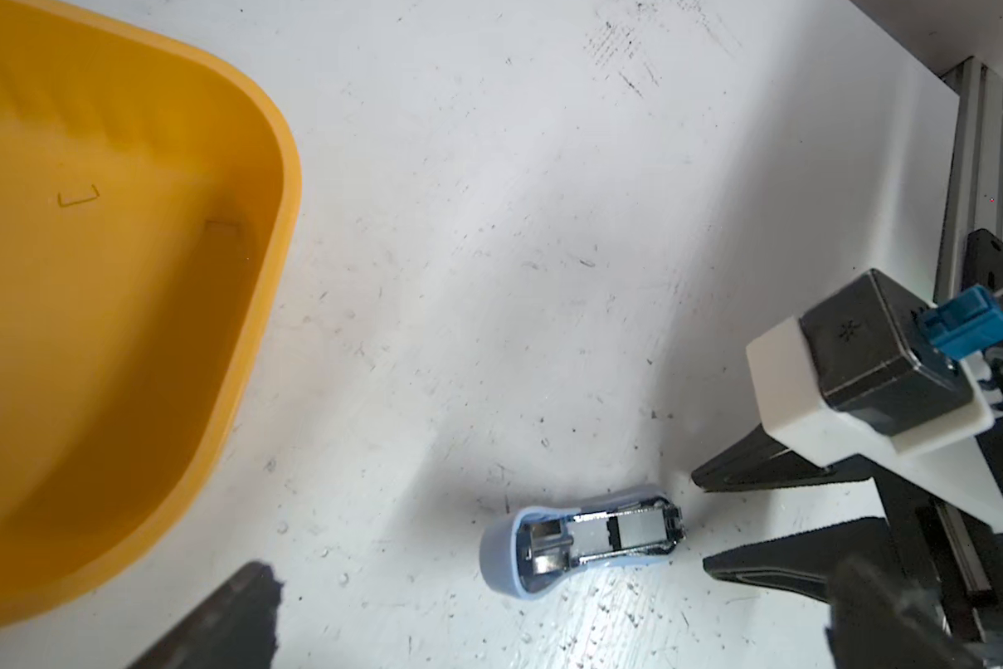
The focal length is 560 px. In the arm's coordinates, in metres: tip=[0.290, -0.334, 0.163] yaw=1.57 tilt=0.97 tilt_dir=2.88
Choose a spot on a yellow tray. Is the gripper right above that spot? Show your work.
Yellow tray: pixel (192, 297)
Going straight down, the gripper lands at: (415, 574)
Offset right in the image ≈ -0.096 m
Offset up in the image ≈ 0.093 m
Image right, in the arm's axes = (cos(yaw), sin(yaw)) = (cos(1.57), sin(1.57)) = (0.001, 1.000)
Image up, in the arm's axes = (-sin(yaw), cos(yaw)) = (-1.000, 0.001)
Move = offset right · image right + offset up · image up = -0.096 · (0.001, 1.000) + 0.093 · (-1.000, 0.001) = (-0.093, -0.096) m
Goal = tip + move = (0.290, -0.334) + (-0.093, -0.096) = (0.197, -0.430) m
Distance to move = √((-0.093)² + (-0.096)²) = 0.134 m
Lined up (within 0.02 m)? 0.134 ≥ 0.02, so no
